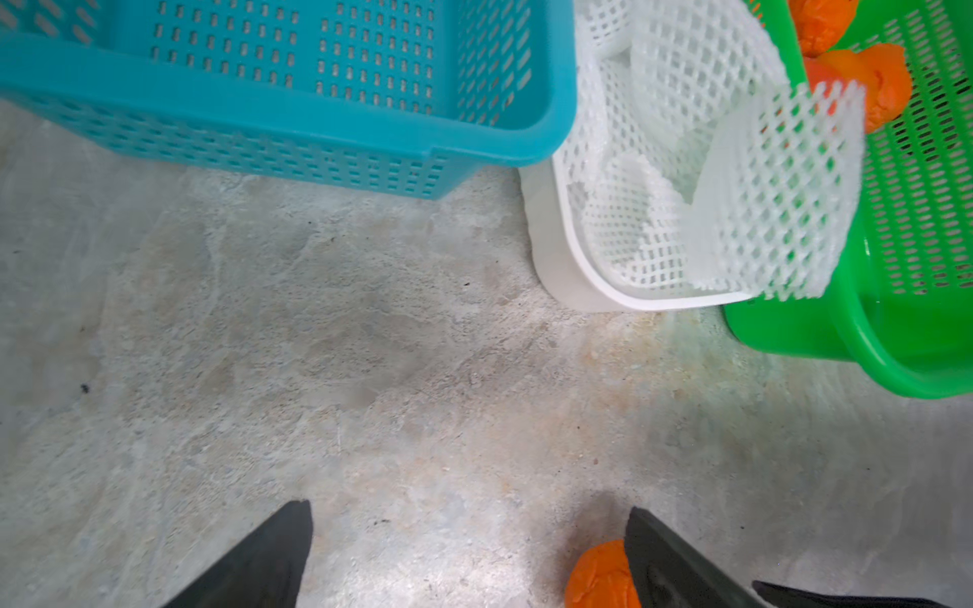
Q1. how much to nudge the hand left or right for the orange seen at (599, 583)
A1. Right by 0.073m.

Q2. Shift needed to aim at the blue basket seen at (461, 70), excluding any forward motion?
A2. Left by 0.008m, up by 0.124m.

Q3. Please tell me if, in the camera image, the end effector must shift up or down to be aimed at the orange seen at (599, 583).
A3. Down.

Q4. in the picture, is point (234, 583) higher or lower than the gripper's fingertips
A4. Lower.

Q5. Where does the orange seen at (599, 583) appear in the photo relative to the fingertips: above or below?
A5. Below.

